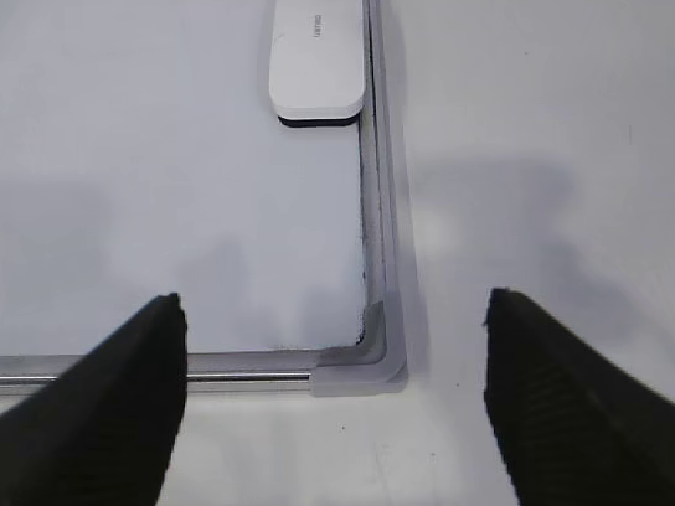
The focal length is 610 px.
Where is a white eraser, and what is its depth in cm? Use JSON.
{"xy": [318, 81], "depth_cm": 38.0}
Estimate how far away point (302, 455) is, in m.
0.283
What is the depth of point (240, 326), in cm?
31.6
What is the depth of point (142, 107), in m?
0.411
